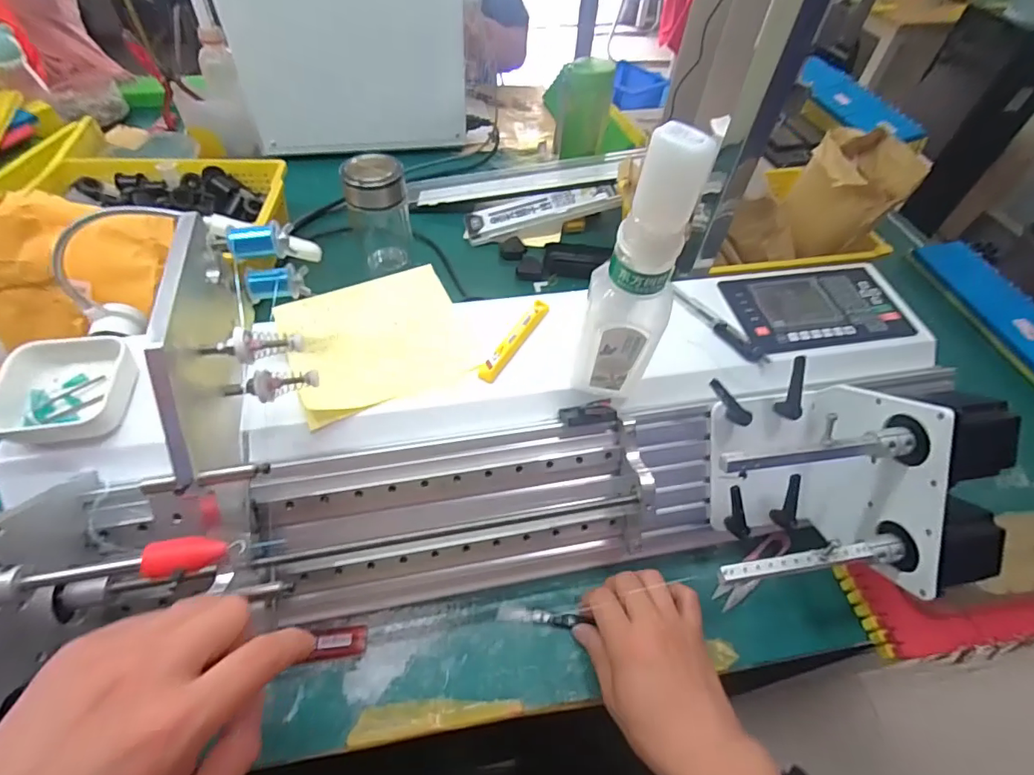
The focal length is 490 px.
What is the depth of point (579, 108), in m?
0.743
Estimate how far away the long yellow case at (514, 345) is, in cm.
44.1
